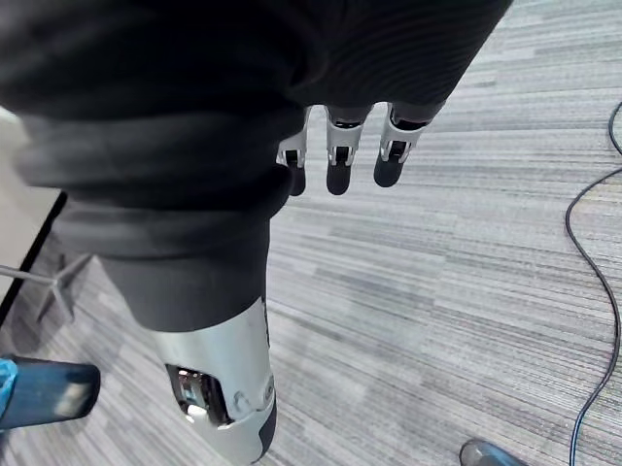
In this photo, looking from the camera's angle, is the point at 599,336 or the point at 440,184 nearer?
the point at 599,336

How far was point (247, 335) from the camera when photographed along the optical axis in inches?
2.63

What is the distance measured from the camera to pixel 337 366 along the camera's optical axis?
63.9cm

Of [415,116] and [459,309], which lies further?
[459,309]

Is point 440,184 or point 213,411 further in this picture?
point 440,184

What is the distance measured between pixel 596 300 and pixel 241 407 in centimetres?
63.6

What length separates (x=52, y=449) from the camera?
1.096 metres

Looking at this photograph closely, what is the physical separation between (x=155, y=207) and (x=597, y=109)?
840 mm

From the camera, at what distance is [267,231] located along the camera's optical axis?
68mm

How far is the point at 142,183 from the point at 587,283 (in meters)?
0.668

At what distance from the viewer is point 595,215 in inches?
20.07

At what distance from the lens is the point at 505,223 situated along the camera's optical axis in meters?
0.578

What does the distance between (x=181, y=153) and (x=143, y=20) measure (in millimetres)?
17

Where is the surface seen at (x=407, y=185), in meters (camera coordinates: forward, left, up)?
(0.716, -0.256, 0.142)

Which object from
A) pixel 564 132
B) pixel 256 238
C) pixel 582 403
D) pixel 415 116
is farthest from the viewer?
pixel 564 132

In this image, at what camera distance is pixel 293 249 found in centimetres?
83.4

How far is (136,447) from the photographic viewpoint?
34.00 inches

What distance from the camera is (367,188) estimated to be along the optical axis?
773mm

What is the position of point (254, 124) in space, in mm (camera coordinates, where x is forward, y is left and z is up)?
(49, 8, 20)

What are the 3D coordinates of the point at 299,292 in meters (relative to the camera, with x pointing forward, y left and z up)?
(0.766, 0.008, -0.128)

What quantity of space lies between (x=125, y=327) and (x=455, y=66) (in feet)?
4.388

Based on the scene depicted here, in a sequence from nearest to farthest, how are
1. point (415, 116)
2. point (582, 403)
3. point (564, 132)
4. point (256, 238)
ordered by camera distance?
point (256, 238)
point (415, 116)
point (582, 403)
point (564, 132)

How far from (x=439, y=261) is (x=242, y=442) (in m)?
0.618
